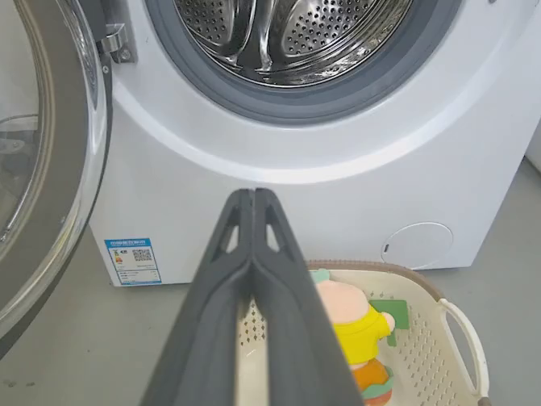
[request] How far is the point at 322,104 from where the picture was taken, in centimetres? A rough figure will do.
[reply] ~48 centimetres.
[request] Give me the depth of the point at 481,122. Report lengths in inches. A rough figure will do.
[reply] ~19 inches.
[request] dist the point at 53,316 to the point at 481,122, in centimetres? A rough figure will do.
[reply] ~71 centimetres.
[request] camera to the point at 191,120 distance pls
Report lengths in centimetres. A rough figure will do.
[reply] ~48 centimetres.
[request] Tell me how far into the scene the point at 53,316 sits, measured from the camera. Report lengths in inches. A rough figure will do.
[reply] ~26 inches.
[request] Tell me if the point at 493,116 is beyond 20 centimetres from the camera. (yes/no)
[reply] Yes.
